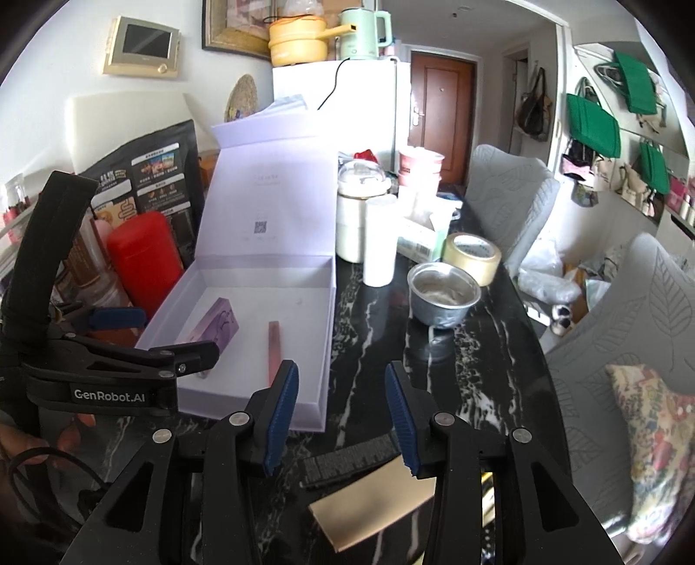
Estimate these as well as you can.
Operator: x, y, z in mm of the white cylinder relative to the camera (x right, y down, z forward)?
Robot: (54, -79, 361)
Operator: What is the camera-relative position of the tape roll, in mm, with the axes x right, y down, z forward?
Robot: (210, -63, 384)
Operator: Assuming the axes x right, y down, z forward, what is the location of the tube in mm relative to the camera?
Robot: (-79, 55, 303)
